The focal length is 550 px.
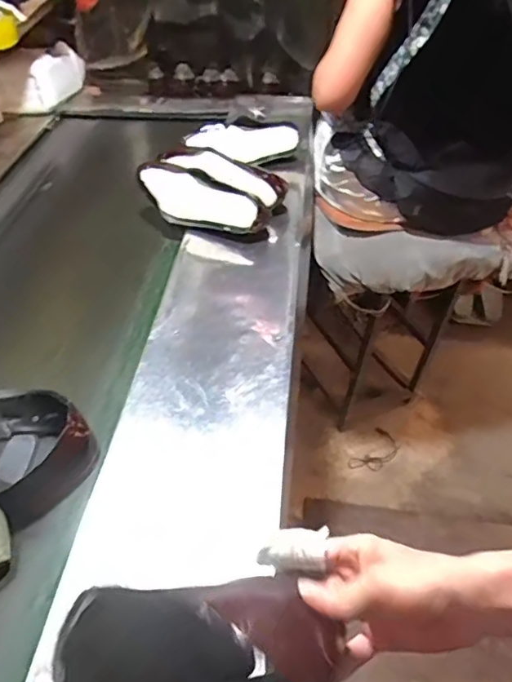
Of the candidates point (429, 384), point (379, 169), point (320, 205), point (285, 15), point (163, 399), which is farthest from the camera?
point (429, 384)

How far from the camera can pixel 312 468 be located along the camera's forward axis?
1607 millimetres

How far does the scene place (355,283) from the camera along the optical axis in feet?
3.929

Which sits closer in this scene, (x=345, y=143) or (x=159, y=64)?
(x=345, y=143)

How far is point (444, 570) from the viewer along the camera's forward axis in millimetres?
406

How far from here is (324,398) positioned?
171.4 cm

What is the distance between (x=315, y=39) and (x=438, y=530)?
135.9 cm

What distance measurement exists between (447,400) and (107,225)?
1185 mm

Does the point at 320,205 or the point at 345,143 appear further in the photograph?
the point at 320,205

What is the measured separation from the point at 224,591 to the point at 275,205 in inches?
32.53

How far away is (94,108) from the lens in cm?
151.7

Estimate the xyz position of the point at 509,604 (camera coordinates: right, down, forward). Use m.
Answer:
(0.181, 0.187, 0.389)

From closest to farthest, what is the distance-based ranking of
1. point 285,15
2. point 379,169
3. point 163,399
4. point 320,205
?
1. point 163,399
2. point 379,169
3. point 320,205
4. point 285,15

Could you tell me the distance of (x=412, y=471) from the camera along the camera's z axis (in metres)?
1.648

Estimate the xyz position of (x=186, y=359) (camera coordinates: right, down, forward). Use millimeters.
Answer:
(-107, 28, 849)

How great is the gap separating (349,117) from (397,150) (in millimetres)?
165

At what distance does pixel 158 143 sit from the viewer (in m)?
1.510

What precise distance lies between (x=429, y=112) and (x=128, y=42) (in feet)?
3.049

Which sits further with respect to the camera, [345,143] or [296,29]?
[296,29]

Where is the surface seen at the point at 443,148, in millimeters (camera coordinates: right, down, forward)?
(367, -376, 1073)

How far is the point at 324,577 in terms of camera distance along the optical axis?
44.2cm

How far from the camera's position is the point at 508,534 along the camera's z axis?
1.481m

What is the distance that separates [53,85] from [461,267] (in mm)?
1114
